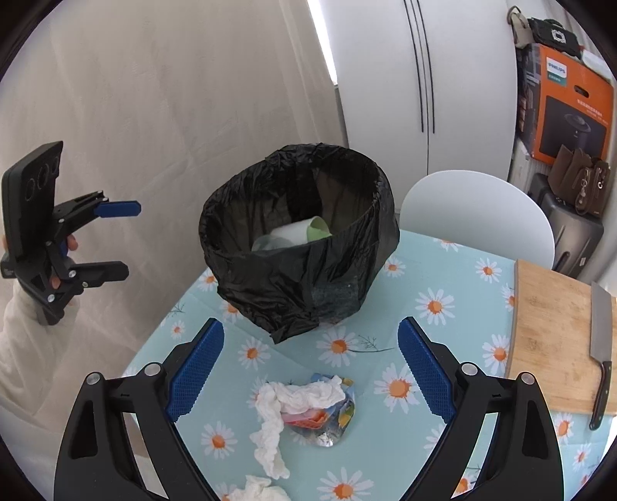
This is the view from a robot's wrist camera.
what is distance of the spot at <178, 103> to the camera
19.0 inches
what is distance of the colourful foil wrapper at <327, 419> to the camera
8.6 inches
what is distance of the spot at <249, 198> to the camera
14.6 inches
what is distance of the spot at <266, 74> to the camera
27.1 inches
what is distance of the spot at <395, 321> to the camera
12.6 inches
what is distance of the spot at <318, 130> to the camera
41.6 inches
